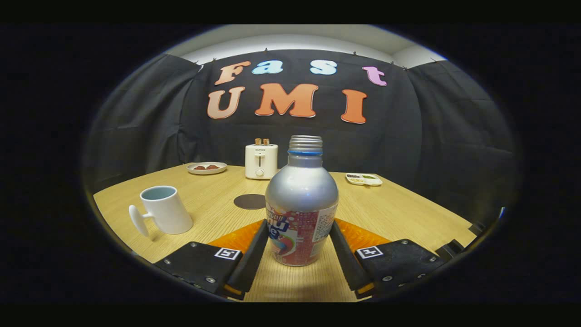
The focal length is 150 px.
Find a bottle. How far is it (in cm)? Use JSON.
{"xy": [302, 204], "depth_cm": 10.6}
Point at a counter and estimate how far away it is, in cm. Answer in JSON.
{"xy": [399, 213], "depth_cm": 30.1}
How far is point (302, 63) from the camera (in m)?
0.756
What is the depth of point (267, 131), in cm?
84.4
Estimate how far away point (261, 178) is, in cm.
60.8
